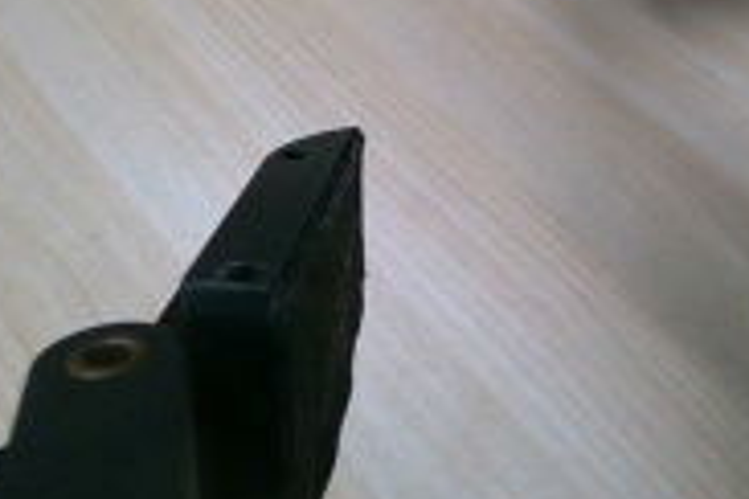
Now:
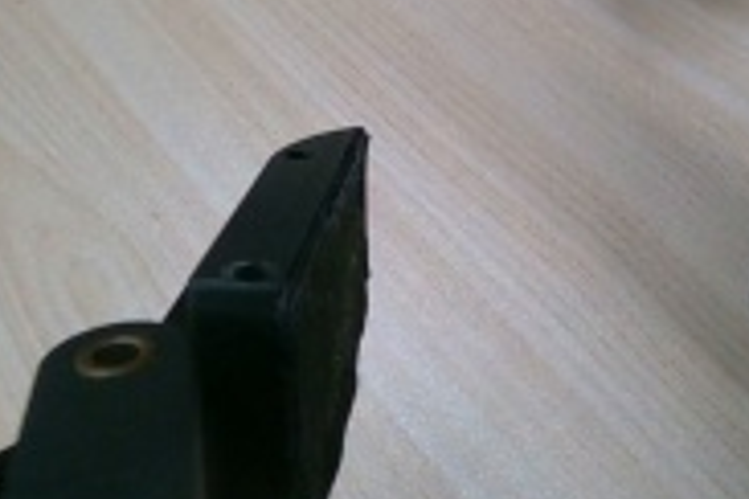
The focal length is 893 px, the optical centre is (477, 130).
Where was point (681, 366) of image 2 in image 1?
[646, 419]
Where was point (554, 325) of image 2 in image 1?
[515, 371]
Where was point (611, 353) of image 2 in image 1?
[574, 403]
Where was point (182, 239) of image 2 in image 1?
[121, 264]
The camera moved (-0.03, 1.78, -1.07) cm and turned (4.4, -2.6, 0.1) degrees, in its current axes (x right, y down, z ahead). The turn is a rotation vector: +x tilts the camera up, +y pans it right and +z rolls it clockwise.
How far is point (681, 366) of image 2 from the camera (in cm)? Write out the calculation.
In image 1: (646, 419)
Lens distortion: small
Corrected for the turn = (646, 419) rotated by (-4.4, 2.6, -0.1) degrees = (694, 500)
Shift in y = 500 - 366 = 134 px
Pixels from centre = 500 - 130 = 370 px
Depth = (focal length * move down - pixels from centre * move ahead) / shift = (893 * 1.78 - 370 * (-1.07)) / 134 = (1589.54 - (-395.9)) / 134 = 1985.44 / 134 = 14.8 cm
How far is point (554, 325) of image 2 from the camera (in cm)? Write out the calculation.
In image 1: (515, 371)
Lens distortion: small
Corrected for the turn = (515, 371) rotated by (-4.4, 2.6, -0.1) degrees = (558, 447)
Shift in y = 447 - 325 = 122 px
Pixels from centre = 447 - 130 = 317 px
Depth = (focal length * move down - pixels from centre * move ahead) / shift = (893 * 1.78 - 317 * (-1.07)) / 122 = (1589.54 - (-339.19)) / 122 = 1928.73 / 122 = 15.8 cm
